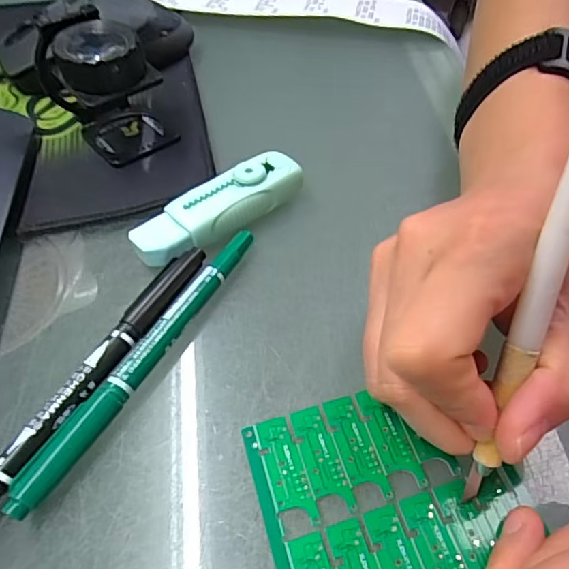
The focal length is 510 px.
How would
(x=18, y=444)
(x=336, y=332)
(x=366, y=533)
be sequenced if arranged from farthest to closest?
1. (x=336, y=332)
2. (x=18, y=444)
3. (x=366, y=533)

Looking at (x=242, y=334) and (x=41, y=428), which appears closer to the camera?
(x=41, y=428)

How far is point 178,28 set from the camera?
36.2cm

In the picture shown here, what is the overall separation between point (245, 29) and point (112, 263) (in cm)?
22.5

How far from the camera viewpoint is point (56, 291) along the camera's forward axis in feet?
0.798

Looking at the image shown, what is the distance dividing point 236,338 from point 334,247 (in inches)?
2.67

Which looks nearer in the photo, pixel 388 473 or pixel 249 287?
pixel 388 473

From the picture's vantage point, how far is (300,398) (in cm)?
19.3

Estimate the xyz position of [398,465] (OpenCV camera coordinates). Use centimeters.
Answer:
(4.0, 6.4, 17.0)

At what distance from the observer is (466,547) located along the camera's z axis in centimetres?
14.9

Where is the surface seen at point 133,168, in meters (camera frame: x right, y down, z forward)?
(-0.077, -0.059, 0.292)

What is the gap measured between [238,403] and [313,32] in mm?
292

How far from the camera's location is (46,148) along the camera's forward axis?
0.312 m

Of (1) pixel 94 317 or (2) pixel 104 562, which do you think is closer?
(2) pixel 104 562

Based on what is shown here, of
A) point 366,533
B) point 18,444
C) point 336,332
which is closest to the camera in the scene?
point 366,533

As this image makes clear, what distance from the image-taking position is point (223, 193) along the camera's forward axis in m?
0.254

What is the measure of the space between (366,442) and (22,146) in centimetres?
23.8

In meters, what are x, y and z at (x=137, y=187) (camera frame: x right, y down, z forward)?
(-0.072, -0.047, 0.281)

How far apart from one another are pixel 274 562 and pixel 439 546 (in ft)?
0.174

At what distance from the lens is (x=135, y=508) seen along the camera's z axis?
172 millimetres

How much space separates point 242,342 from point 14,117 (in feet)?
0.630

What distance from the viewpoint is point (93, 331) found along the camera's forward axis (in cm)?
22.4

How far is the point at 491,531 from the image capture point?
15.3 centimetres
